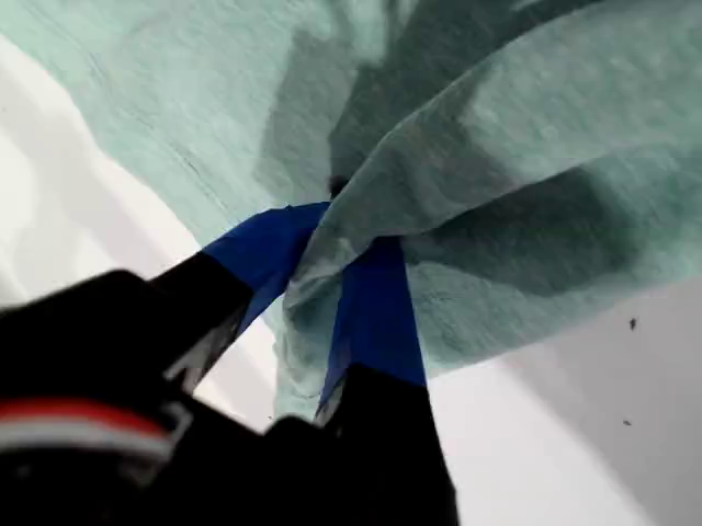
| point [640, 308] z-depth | 13 cm. |
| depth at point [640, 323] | 14 cm. |
